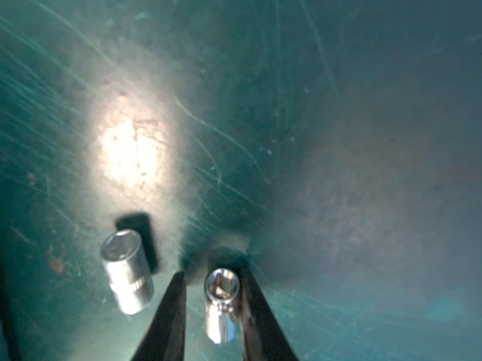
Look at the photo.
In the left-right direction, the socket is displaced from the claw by 4 mm to the right.
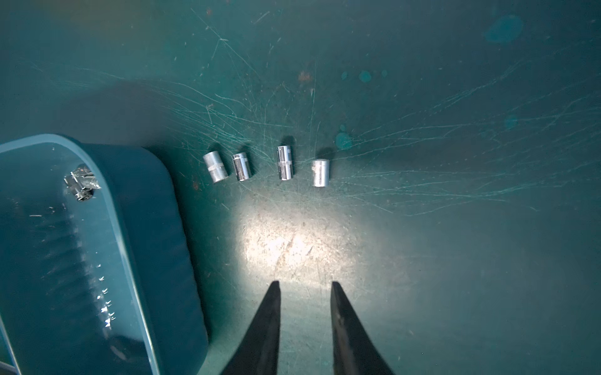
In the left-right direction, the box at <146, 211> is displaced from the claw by 116 mm to the left.
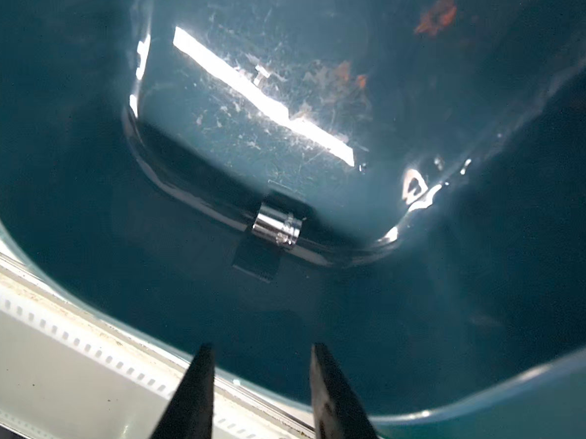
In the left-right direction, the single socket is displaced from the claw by 10 mm to the right.
